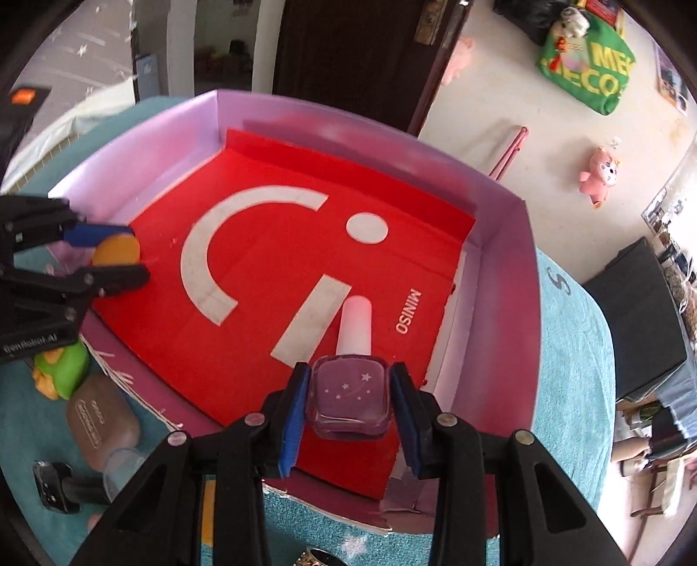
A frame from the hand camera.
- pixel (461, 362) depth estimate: 16 cm
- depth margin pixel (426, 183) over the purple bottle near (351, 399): 9 cm
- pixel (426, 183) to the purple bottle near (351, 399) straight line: 17 cm
